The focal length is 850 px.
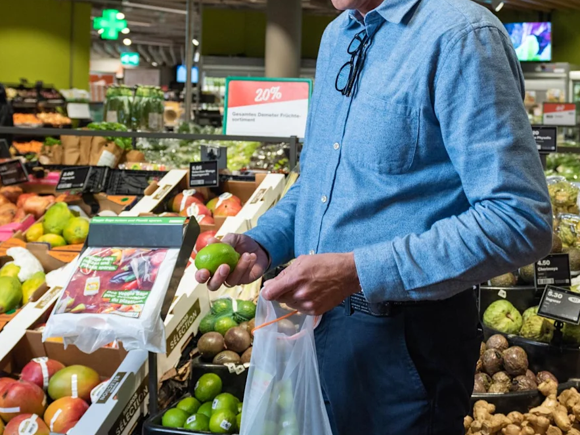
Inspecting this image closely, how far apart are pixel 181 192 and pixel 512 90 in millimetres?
2672

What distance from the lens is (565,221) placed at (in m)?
3.59

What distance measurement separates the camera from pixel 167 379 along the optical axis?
8.31 feet

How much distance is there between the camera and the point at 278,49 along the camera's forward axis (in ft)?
39.3

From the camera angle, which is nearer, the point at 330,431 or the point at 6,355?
the point at 330,431

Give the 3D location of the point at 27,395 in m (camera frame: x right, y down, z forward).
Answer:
(-0.69, 0.47, 2.37)

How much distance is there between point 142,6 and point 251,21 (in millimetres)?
2650

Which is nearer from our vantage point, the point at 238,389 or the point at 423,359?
the point at 423,359

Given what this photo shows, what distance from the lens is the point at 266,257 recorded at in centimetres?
158

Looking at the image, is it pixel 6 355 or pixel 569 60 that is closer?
pixel 6 355

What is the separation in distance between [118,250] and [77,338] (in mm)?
222

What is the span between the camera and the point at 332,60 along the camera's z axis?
5.12 ft

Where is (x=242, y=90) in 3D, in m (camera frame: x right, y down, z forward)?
(-0.23, -0.62, 4.16)

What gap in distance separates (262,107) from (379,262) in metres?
2.96

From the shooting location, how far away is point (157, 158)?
5.19m

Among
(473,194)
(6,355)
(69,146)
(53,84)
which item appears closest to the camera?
(473,194)

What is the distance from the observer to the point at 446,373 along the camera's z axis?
1.39 metres

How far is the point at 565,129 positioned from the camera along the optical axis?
10.6 meters

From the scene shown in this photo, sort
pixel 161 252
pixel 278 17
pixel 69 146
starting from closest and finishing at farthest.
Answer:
pixel 161 252
pixel 69 146
pixel 278 17

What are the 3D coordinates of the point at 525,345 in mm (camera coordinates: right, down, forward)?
(777, 423, 2775)

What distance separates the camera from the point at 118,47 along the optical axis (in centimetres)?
2425

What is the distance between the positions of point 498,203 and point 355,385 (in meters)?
0.41

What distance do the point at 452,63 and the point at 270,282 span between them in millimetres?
419
